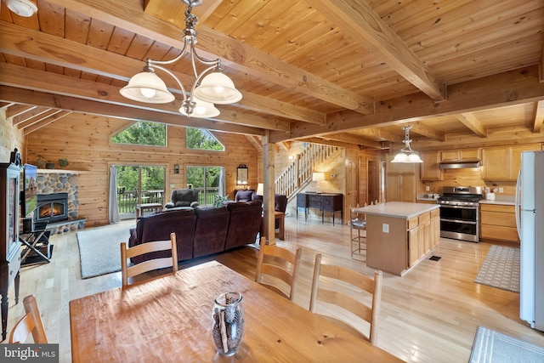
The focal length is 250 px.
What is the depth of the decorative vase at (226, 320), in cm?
99.0
